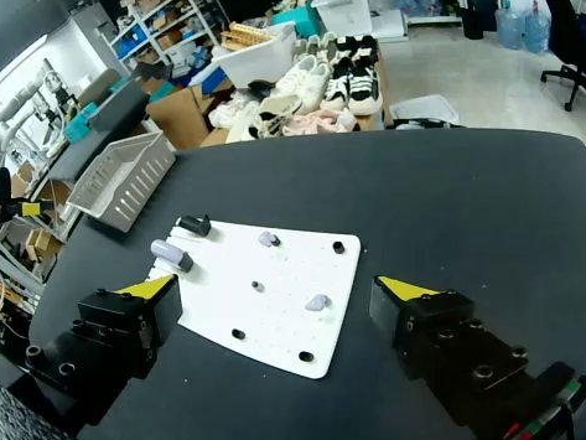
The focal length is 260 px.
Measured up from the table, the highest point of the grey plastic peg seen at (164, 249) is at 5.4 cm.
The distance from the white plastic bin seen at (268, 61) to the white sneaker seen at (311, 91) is 36.7 cm.
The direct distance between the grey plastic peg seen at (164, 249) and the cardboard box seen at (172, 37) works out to 406.4 cm.
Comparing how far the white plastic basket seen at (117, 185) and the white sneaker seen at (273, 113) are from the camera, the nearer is the white plastic basket.
